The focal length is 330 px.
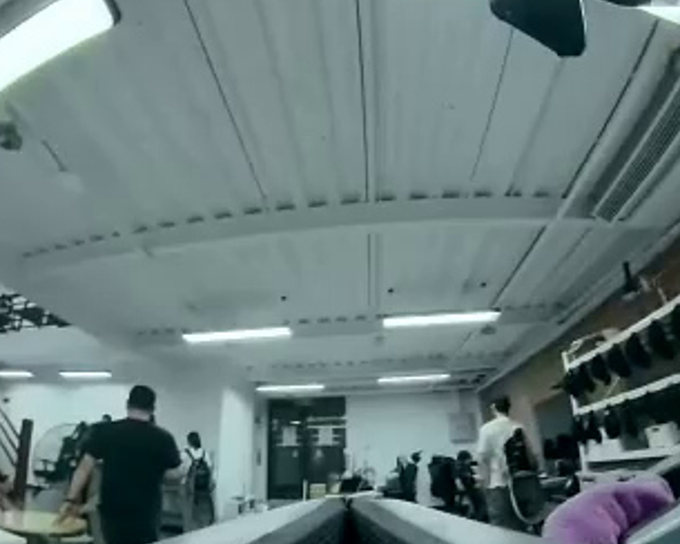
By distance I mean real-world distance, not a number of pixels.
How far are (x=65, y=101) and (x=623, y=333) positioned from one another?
4.038m

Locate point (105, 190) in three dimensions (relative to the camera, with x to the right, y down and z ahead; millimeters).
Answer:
(-1733, -667, 2258)

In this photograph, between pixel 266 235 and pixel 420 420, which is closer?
pixel 266 235

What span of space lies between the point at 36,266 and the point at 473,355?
5.553 metres

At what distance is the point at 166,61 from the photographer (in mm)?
1571

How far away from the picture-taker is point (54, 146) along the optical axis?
1.853 metres

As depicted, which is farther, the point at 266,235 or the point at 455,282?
the point at 455,282

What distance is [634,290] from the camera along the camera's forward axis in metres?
2.173

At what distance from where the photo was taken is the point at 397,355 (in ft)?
15.965

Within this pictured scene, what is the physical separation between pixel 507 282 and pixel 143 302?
425.3cm

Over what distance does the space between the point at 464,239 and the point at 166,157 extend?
247.5 centimetres

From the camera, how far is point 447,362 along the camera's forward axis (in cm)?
475.9

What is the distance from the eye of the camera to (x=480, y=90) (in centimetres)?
178.9

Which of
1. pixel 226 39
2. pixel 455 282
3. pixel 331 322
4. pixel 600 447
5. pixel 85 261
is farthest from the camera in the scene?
pixel 331 322

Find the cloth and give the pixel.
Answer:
(612, 504)

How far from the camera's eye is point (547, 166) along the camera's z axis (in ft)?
7.319

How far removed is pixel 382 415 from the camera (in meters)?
4.758

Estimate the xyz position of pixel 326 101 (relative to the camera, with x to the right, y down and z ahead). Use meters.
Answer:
(-0.075, -0.977, 1.879)
